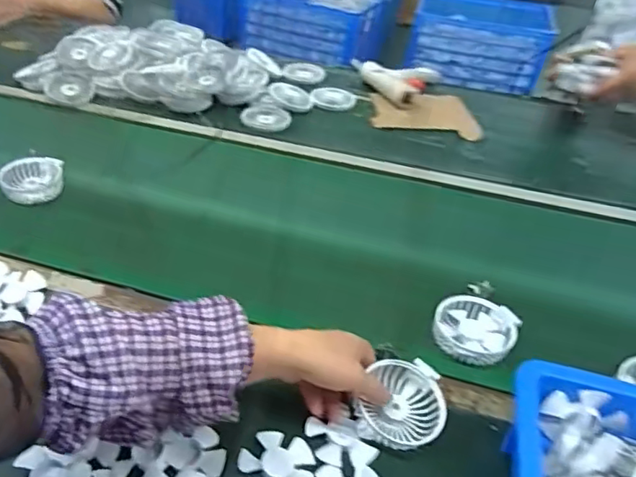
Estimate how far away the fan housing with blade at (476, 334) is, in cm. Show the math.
Endpoints: (431, 325), (521, 325)
Physical size ≈ 10.6 cm
Size in the image = 521 − 431 = 90 px
Focal length ≈ 560 px
Depth = focal length × physical size / size in the image = 560 × 10.6 / 90 = 66.0 cm
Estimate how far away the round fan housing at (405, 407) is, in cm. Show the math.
Endpoints: (352, 404), (447, 405)
Physical size ≈ 9.7 cm
Size in the image = √((447 − 352)² + (405 − 404)²) = 95 px
Depth = focal length × physical size / size in the image = 560 × 9.7 / 95 = 57.2 cm
